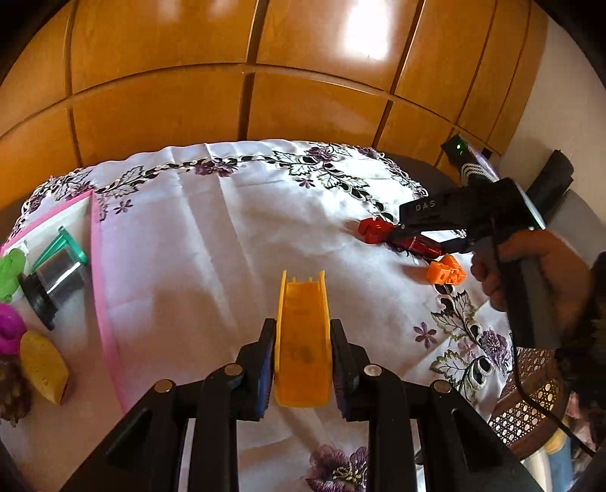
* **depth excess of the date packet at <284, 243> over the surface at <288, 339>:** Not in the image
* **the white cloth at <235, 242> depth from viewpoint:** 22 centimetres
